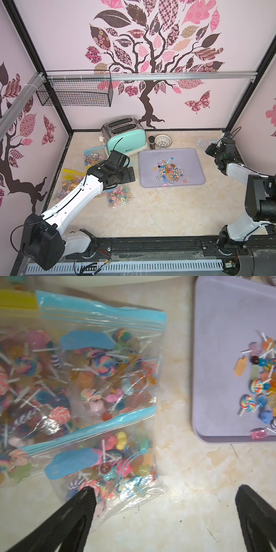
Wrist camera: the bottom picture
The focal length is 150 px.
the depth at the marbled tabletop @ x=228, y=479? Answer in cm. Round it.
25

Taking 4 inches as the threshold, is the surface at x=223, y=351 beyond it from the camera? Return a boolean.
True

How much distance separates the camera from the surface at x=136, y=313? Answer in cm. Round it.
21

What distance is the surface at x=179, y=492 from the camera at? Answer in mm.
245

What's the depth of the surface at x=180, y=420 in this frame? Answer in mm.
242

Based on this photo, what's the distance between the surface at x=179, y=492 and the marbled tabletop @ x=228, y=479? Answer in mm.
92

